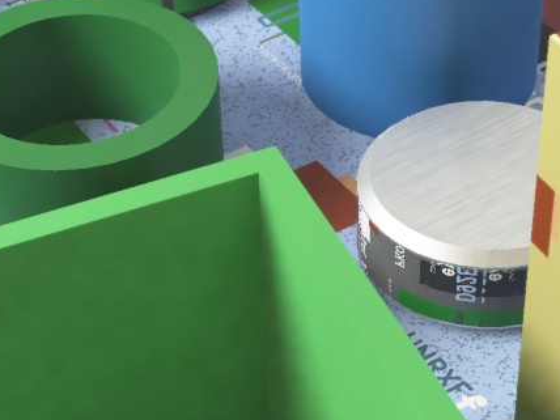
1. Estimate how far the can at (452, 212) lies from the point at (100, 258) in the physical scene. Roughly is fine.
about 16cm
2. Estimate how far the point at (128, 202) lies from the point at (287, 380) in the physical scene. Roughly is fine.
about 7cm
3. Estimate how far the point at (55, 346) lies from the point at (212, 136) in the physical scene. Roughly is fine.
about 16cm
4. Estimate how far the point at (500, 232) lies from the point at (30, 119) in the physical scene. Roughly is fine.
about 20cm
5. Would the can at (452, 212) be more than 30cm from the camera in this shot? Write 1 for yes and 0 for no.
1
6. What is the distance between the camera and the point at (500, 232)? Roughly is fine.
about 56cm
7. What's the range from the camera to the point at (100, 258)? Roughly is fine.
about 45cm
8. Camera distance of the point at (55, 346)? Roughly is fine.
about 46cm
